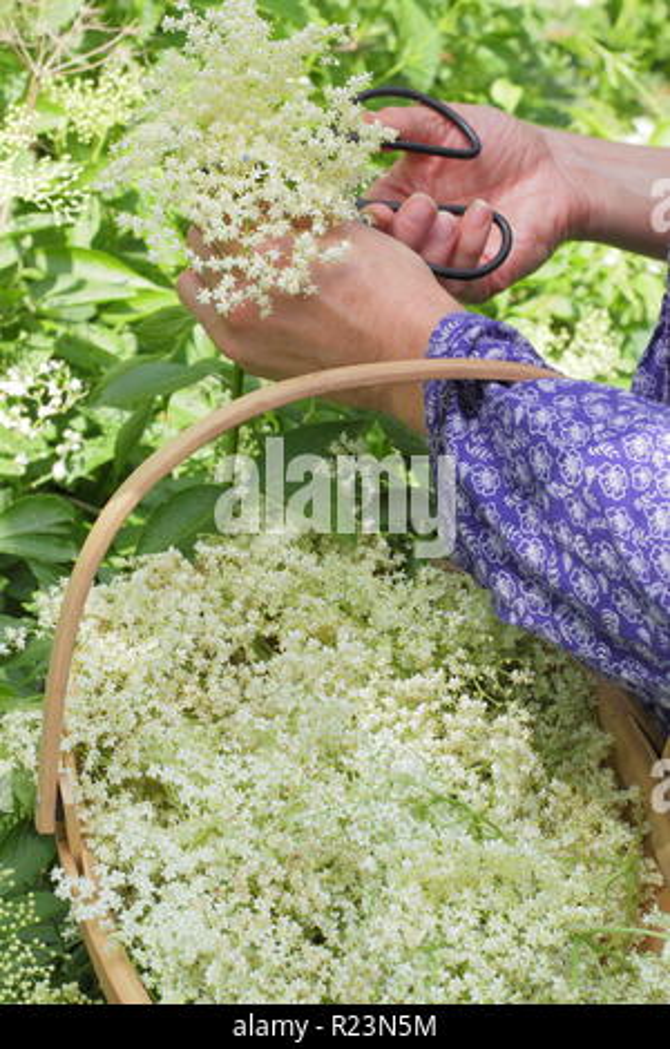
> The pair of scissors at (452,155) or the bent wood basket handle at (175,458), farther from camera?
The pair of scissors.
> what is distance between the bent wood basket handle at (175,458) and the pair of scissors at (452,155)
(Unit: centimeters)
Approx. 25.7 centimeters.
